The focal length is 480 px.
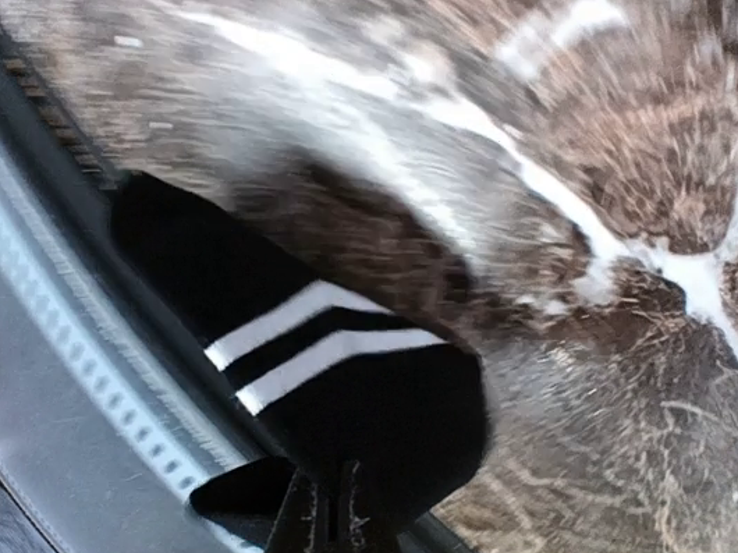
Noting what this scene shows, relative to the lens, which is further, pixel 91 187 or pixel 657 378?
pixel 91 187

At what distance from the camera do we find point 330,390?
0.109 meters

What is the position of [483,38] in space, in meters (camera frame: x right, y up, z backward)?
(0.027, 0.054, -0.098)

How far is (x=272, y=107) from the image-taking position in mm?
125

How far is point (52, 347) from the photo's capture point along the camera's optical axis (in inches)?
8.60

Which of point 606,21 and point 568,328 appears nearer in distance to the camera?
point 606,21

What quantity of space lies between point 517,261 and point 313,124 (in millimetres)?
63

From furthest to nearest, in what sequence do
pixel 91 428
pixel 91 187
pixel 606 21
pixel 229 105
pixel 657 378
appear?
1. pixel 91 428
2. pixel 91 187
3. pixel 229 105
4. pixel 657 378
5. pixel 606 21

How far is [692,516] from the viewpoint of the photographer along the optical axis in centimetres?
11.6

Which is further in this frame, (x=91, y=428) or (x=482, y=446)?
(x=91, y=428)

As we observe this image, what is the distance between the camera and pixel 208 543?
22.4 cm

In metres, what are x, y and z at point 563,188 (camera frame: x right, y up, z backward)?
(0.045, 0.020, -0.104)

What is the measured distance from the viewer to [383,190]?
121 mm

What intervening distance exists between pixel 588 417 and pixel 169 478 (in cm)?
19.7

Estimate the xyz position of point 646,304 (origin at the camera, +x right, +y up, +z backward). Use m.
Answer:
(0.069, -0.007, -0.104)

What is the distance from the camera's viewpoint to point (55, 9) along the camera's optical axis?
143 mm

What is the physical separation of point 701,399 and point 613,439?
0.028m

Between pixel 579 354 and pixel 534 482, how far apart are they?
48 mm

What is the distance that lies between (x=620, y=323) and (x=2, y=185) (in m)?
0.270

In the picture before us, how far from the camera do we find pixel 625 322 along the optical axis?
108 mm

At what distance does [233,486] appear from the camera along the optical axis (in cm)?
13.5

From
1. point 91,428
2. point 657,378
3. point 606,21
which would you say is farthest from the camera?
point 91,428
